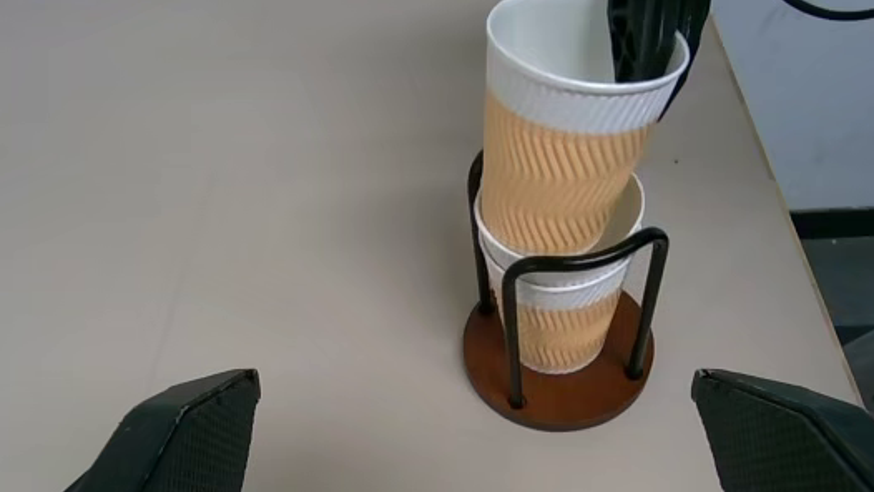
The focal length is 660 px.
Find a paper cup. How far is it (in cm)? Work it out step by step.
Position in the image: (567, 130)
Edges: (487, 88), (637, 161)
Apparent span = sqrt((637 - 487)^2 + (161 - 88)^2) = 167 px
Actual span ≈ 6.1 cm
Distance = focal length * actual span / apparent span = 660 * 6.1 / 167 = 24.1 cm
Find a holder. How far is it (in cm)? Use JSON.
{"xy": [575, 401], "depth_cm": 32.7}
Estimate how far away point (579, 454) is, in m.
0.323
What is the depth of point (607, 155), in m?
0.230
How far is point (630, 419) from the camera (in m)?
0.330
